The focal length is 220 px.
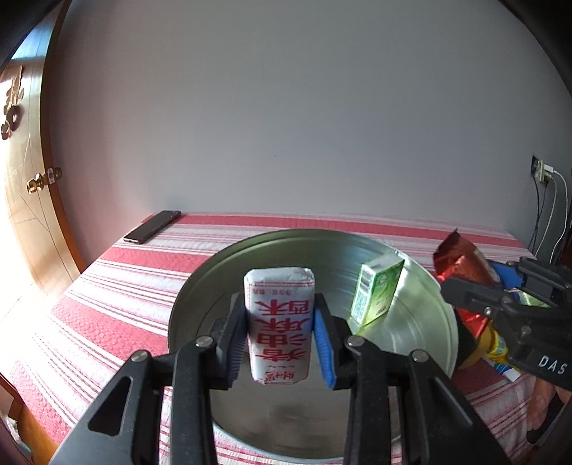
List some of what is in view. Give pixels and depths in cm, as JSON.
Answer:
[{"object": "round metal tin", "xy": [422, 286], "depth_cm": 20.3}, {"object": "striped tabletop", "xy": [118, 286], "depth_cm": 28.2}]

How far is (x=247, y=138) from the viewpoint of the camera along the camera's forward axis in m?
0.43

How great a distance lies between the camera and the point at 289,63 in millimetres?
336

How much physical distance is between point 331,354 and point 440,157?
55.5cm

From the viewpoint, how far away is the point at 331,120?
1.298ft

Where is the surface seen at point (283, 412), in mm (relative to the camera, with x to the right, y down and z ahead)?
(3, 140, 144)

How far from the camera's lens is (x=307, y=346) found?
0.341ft

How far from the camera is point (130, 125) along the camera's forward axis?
1.377ft

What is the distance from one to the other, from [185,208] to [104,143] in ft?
1.16

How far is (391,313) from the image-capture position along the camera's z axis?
225 mm

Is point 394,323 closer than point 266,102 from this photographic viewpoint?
Yes

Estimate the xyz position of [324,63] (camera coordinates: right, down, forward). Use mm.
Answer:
(93, -372, 329)

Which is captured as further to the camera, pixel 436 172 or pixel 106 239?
pixel 106 239

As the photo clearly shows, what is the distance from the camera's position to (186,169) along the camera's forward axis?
479 mm

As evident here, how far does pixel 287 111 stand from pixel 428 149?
0.34 metres

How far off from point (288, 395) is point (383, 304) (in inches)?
5.45

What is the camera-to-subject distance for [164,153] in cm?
46.0

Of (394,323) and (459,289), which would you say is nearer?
(459,289)
